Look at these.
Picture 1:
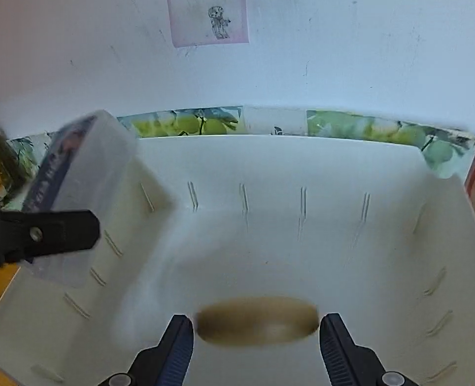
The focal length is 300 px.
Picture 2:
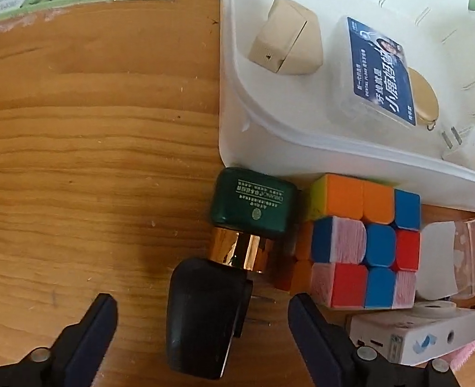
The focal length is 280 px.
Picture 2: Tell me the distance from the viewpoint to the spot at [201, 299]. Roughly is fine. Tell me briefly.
0.12 meters, roughly.
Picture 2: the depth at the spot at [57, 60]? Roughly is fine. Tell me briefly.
0.15 meters.
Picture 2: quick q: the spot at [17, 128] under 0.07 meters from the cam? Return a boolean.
false
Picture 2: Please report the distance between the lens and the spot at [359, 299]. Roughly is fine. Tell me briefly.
It's roughly 0.10 meters from the lens.
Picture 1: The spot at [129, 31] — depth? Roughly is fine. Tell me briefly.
Approximately 0.26 meters.
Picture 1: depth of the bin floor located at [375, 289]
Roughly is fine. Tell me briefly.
It's roughly 0.22 meters from the lens.
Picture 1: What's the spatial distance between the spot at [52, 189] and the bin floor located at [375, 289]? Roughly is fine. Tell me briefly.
Looks like 0.24 meters.
